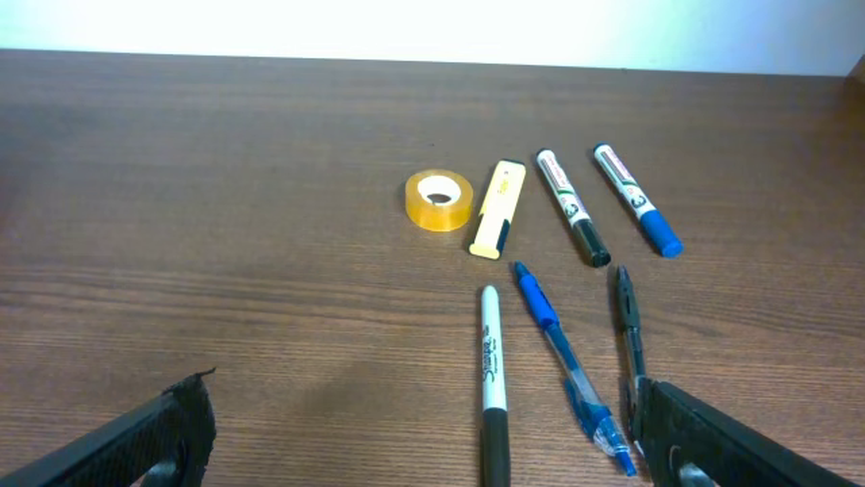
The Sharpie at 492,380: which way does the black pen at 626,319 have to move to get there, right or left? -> Left
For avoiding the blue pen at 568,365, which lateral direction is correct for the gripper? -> Left
